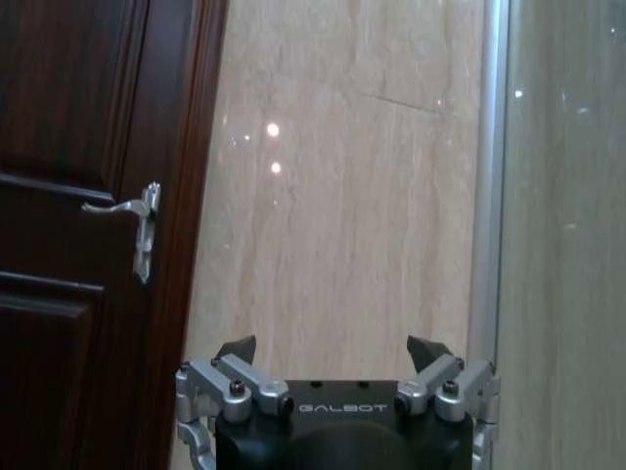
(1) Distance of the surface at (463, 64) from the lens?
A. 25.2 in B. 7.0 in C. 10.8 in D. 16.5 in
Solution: A.
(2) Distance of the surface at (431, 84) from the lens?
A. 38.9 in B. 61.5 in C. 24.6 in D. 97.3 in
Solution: C.
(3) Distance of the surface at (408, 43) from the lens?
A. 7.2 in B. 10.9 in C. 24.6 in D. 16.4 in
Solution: C.
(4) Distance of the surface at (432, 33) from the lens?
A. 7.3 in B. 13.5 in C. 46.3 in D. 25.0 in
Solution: D.
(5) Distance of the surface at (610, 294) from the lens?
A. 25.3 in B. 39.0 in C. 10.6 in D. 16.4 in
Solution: A.
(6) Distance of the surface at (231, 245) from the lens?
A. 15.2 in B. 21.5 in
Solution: B.
